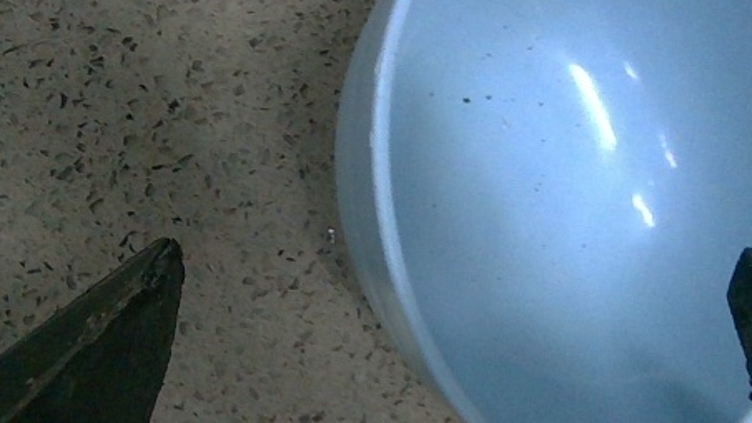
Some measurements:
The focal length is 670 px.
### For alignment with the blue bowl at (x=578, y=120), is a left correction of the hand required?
no

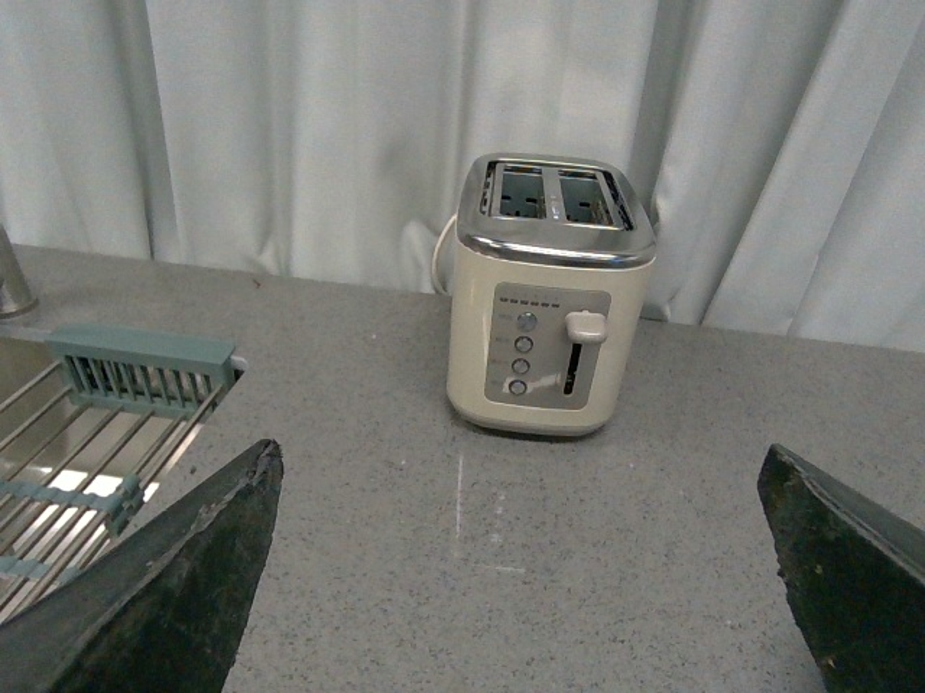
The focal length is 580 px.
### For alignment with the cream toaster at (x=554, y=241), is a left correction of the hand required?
no

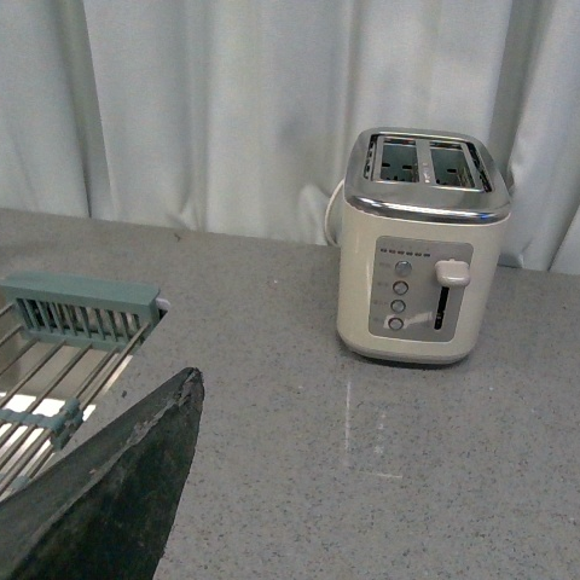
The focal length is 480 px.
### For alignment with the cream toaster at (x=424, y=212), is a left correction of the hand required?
no

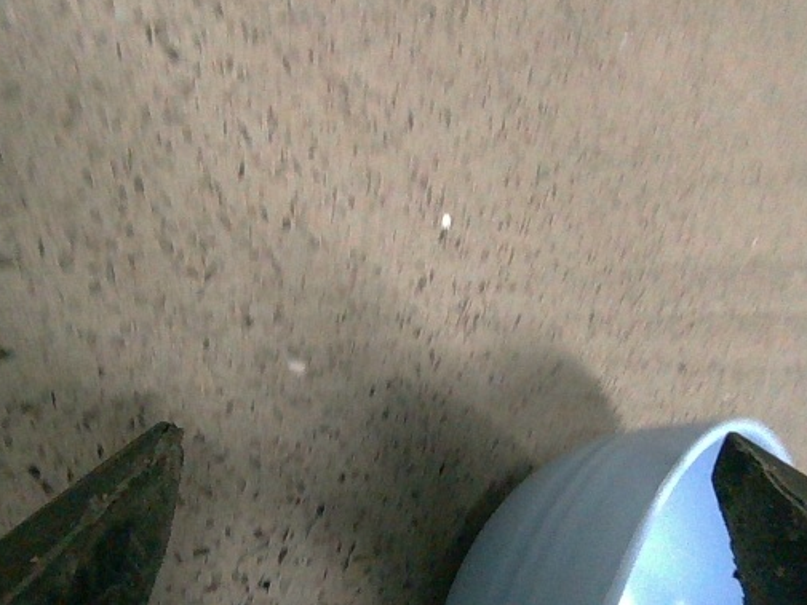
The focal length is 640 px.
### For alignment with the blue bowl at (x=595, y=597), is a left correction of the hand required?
no

